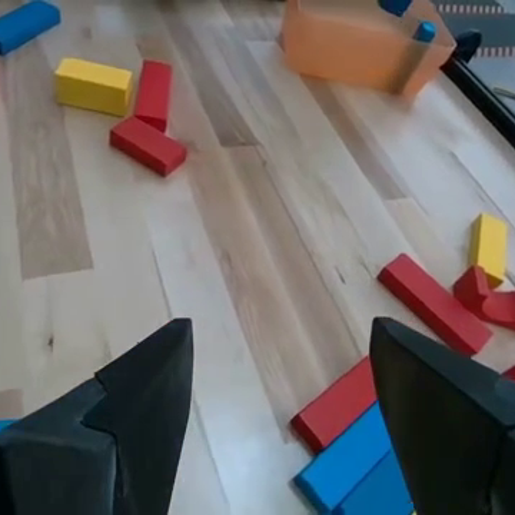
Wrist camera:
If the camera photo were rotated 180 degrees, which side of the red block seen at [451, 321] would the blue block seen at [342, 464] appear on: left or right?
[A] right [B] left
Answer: A
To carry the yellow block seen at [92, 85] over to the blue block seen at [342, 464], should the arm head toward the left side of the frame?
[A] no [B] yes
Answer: A
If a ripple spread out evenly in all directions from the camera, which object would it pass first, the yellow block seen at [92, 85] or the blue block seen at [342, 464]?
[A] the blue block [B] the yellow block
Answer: A
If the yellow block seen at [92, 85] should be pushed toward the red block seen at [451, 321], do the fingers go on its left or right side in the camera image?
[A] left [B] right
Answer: A
